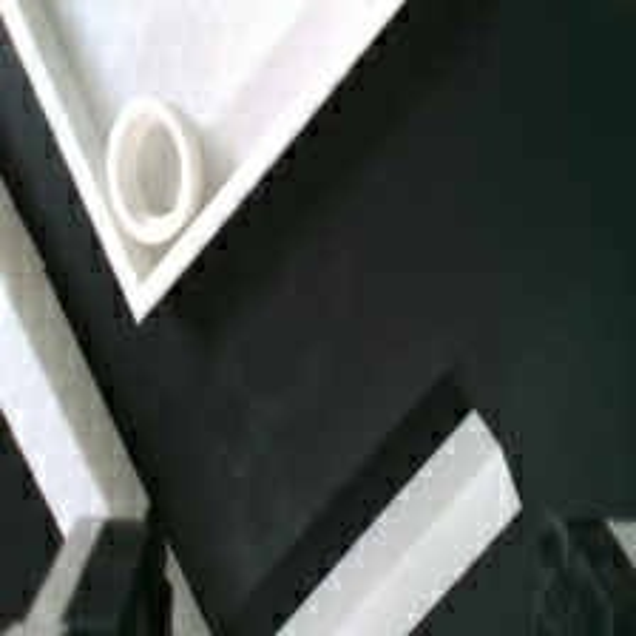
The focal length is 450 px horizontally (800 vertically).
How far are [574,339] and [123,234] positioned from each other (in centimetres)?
21.6

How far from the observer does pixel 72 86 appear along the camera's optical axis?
7.48 inches

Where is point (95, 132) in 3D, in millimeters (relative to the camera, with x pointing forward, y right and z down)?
(196, -99, -44)

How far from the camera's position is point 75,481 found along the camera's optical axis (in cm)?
19.4

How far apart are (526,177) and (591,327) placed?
0.06 m

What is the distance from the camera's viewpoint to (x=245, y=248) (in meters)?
0.21

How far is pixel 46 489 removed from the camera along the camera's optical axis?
0.636ft

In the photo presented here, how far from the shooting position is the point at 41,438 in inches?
7.53

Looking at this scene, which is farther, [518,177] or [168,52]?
[518,177]

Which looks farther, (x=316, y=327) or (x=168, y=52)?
(x=316, y=327)

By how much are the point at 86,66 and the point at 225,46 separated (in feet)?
0.20

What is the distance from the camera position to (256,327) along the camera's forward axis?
0.22 metres

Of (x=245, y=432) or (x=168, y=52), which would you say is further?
(x=245, y=432)

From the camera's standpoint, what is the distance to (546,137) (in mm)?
217

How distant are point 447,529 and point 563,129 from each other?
0.12 meters

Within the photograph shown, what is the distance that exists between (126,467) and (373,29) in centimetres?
15.8

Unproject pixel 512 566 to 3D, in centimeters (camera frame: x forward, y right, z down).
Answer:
(24.1, 10.2, 7.6)

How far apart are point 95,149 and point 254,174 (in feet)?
0.23

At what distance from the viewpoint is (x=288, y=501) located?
0.23 metres

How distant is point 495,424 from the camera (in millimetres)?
231

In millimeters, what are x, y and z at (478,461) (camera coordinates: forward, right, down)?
(208, 72, 39)
